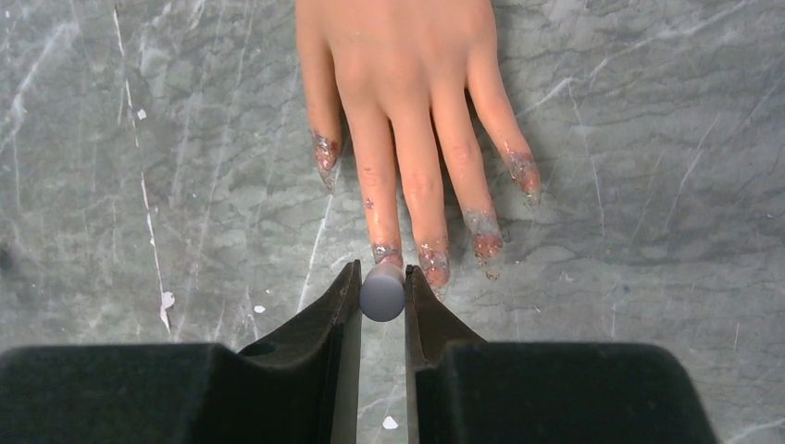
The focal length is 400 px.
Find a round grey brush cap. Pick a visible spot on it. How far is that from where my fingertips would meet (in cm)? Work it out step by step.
Where the fingertips would meet: pixel (384, 270), depth ≈ 14.9 cm
Round grey brush cap: pixel (382, 300), depth ≈ 13.0 cm
Forward = object depth - fingertip depth = 13.0 - 14.9 = -1.9 cm
Right of the fingertips ≈ 0.0 cm
Down from the fingertips ≈ 0.7 cm
Distance = √(forward² + right² + down²) = √((-1.9)² + 0.0² + 0.7²) = 2.0 cm
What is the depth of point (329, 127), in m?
0.188
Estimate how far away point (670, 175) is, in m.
0.162
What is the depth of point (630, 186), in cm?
16.7
